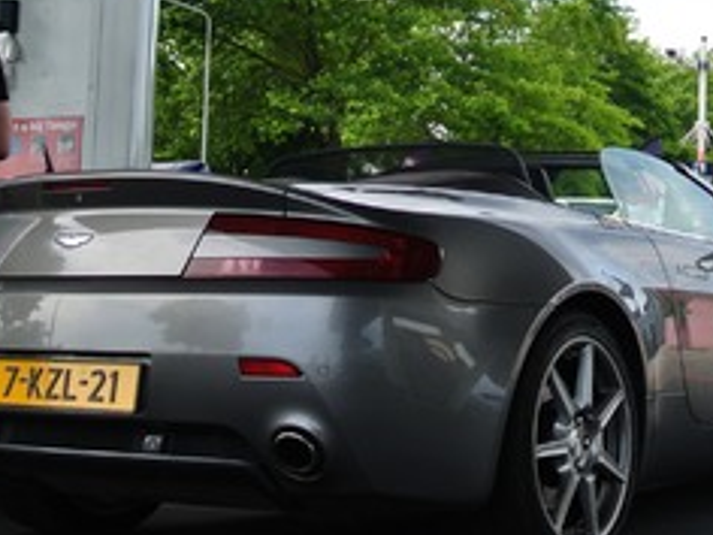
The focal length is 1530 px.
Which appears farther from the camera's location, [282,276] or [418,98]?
[418,98]

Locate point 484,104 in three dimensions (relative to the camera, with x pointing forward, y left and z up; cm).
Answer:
(3255, -273, 348)

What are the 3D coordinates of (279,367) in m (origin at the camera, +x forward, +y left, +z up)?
(3.95, 0.19, -0.25)

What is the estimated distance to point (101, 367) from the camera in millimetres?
4234

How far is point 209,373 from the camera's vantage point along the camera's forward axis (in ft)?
13.2

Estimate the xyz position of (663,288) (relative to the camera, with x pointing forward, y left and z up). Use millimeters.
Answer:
(5002, -1011, -73)

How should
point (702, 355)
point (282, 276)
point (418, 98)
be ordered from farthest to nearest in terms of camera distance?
point (418, 98), point (702, 355), point (282, 276)

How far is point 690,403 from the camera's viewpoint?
5.12m

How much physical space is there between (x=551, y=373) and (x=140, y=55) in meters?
3.68

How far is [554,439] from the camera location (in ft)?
14.4

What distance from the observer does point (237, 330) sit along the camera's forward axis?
4.02m

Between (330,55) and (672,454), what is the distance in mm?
29394

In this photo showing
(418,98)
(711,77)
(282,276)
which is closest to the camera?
(282,276)

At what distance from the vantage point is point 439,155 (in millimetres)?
5299

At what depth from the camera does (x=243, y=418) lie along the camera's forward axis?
399 centimetres

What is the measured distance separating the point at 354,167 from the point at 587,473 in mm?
1365

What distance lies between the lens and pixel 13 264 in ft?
14.9

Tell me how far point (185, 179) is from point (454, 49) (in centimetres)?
3023

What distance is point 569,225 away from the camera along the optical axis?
4.68 metres

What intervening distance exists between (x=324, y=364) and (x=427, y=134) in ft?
94.6

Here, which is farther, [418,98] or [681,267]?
[418,98]

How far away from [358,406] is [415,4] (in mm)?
30223
